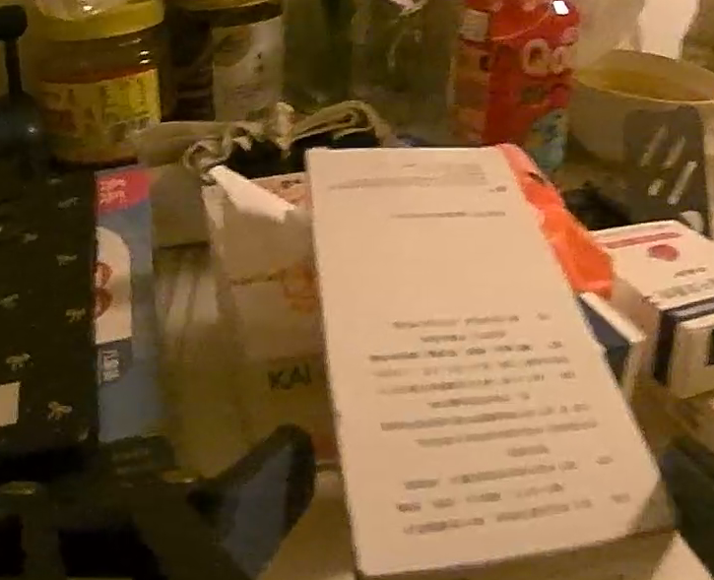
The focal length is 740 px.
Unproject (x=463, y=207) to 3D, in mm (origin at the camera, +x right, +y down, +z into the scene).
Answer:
(26, -21, 182)

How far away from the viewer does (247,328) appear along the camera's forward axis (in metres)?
0.206

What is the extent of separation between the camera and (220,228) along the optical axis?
22.8 centimetres

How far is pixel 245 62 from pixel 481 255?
30.5 centimetres

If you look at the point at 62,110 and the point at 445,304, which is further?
the point at 62,110

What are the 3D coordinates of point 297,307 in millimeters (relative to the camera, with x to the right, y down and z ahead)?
(-17, 5, 207)

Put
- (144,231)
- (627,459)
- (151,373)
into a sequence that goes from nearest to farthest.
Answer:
(627,459) < (151,373) < (144,231)

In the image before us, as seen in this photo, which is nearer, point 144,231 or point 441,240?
point 441,240

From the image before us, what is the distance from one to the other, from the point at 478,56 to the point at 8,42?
0.264m

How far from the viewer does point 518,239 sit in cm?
17.3

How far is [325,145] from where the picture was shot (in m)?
0.323

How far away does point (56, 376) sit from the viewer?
185 mm

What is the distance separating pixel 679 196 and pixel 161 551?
32.1 centimetres

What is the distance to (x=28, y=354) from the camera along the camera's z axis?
193 millimetres

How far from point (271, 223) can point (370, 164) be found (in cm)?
4.2

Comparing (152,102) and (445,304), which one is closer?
(445,304)

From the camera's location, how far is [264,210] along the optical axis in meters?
0.222

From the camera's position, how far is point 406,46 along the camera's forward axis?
40.1 cm

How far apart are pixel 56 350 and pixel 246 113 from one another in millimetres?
277

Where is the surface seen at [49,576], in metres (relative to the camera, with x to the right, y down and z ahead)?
(-0.037, 0.033, 0.076)

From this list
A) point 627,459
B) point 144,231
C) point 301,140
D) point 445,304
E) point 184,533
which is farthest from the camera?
point 301,140

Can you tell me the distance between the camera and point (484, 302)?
0.511 feet

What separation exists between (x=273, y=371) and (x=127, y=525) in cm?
12.0
